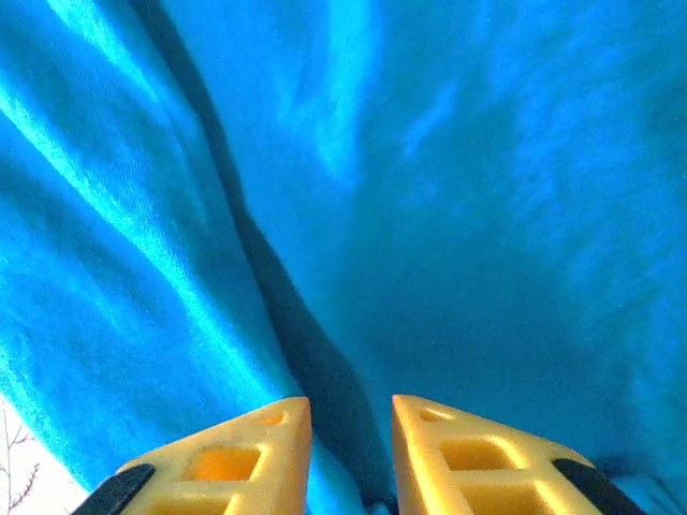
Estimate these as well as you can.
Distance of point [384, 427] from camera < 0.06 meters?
Nope

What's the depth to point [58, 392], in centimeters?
Approx. 12.2 centimeters

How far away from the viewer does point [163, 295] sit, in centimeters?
Approx. 11.3 centimeters

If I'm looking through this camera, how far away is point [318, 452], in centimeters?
Approx. 11.9 centimeters

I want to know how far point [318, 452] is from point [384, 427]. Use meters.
Approx. 0.021 meters

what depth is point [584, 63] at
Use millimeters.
Approx. 91 millimeters

